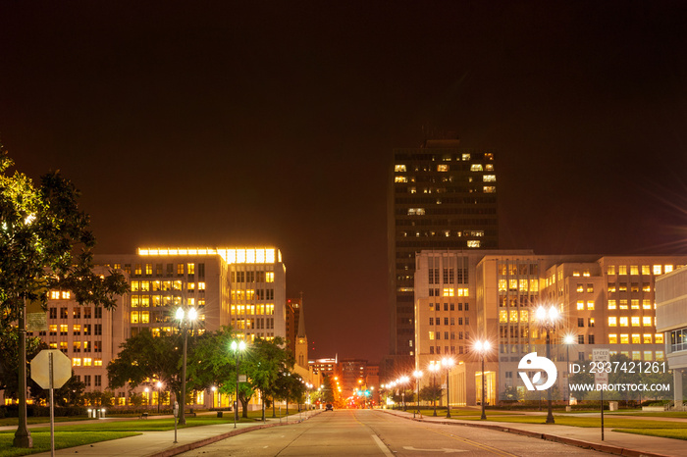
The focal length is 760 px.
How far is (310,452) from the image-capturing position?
82.1 ft

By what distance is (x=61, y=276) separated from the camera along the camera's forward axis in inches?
1139

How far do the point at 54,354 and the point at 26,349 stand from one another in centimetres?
1369

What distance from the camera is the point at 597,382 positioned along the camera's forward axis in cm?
2602

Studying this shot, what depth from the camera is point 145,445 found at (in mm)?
27484

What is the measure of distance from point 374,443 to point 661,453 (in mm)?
11359

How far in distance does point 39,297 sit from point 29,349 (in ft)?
9.53

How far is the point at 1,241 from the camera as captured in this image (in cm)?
2342

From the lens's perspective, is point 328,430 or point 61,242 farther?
point 328,430

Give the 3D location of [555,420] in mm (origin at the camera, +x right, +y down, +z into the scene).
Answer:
(15111, 13646, 54125)

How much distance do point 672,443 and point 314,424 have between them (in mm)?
40371

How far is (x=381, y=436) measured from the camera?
116 ft

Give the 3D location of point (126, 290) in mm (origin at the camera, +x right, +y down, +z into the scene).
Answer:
(-8766, 2513, 30688)

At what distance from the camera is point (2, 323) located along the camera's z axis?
1024 inches

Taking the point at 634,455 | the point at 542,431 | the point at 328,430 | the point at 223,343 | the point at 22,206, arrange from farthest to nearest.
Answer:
the point at 223,343 → the point at 328,430 → the point at 542,431 → the point at 22,206 → the point at 634,455

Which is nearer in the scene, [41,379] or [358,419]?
[41,379]

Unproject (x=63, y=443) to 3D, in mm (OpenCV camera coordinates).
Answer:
(-10246, 7877, 27828)

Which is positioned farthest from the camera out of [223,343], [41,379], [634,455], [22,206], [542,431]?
[223,343]

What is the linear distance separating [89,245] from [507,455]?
1736 centimetres

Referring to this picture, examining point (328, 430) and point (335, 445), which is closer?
point (335, 445)

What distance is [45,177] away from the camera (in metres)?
27.9

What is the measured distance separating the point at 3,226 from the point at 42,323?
4429mm

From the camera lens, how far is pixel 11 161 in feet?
91.6
